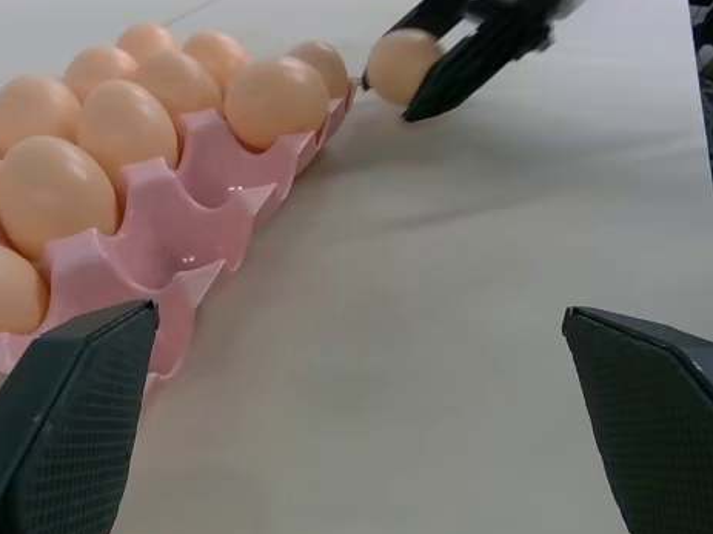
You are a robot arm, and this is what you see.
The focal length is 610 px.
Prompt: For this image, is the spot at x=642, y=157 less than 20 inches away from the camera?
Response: Yes

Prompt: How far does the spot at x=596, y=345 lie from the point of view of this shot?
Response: 3.8 inches

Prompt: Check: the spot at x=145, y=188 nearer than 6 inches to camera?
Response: No

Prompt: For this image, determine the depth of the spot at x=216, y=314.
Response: 9.2 inches

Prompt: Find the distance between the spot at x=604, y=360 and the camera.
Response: 3.6 inches

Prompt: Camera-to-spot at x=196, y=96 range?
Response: 10.0 inches

